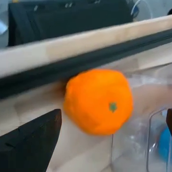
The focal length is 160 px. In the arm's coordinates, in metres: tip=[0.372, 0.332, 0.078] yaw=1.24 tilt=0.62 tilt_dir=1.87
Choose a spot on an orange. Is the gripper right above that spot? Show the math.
Orange: pixel (99, 101)
Going straight down, the gripper lands at: (94, 108)
Error right in the picture ~ 0.004 m
Error up in the picture ~ 0.007 m
Picture right, in the arm's axes = (cos(yaw), sin(yaw)) = (cos(1.24), sin(1.24)) = (0.325, 0.946)
Picture up, in the arm's axes = (-sin(yaw), cos(yaw)) = (-0.946, 0.325)
Move = error right * picture right + error up * picture up = 0.004 * (0.325, 0.946) + 0.007 * (-0.946, 0.325) = (-0.005, 0.006) m
New position = tip + move = (0.372, 0.332) + (-0.005, 0.006) = (0.367, 0.338) m
Distance to move = sqrt((-0.005)**2 + 0.006**2) = 0.008 m
Lined up (within 0.02 m)? 0.008 < 0.02, so yes
